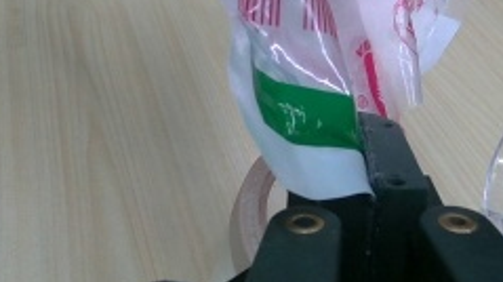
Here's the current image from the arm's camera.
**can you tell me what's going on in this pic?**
a black gripper is holding a shiny plastic package with white, green and red markings above a light wood-grain table, with a ring-shaped object behind it.

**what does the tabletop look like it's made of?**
light wood or wood-look laminate

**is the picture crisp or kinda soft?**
a bit soft and grainy

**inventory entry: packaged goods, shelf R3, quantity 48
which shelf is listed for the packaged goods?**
shelf R3

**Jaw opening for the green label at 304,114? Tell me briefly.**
Best guess: 13mm.

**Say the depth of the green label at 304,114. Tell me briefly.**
Roughly 101mm.

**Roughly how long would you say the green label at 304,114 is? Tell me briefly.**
About 23mm.

